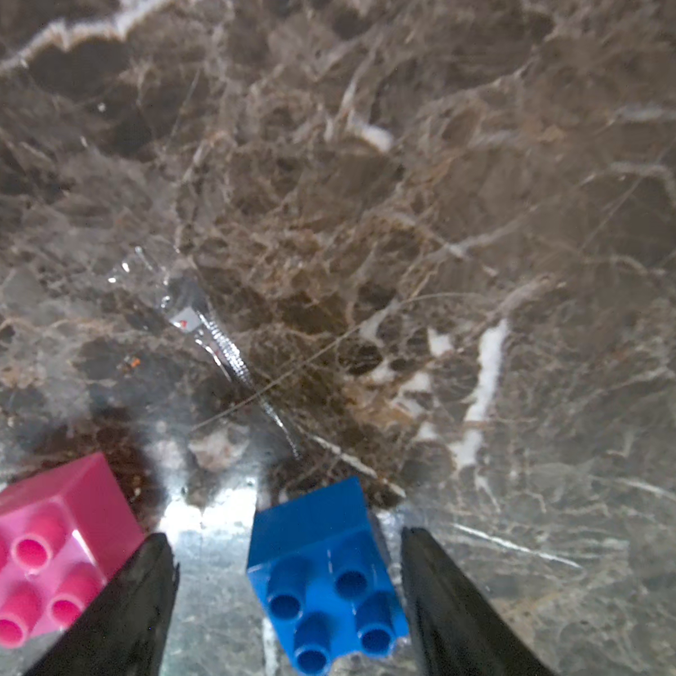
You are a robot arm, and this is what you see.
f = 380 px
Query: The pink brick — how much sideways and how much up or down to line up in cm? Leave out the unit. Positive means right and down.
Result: -5.8, -0.7
